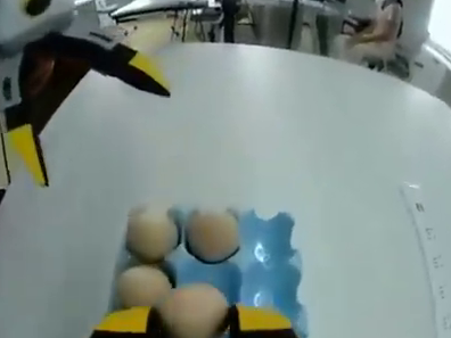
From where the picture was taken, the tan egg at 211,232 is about 7 inches away.
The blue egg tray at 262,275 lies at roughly 7 inches from the camera.
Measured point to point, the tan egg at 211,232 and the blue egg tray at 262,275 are 2 inches apart.
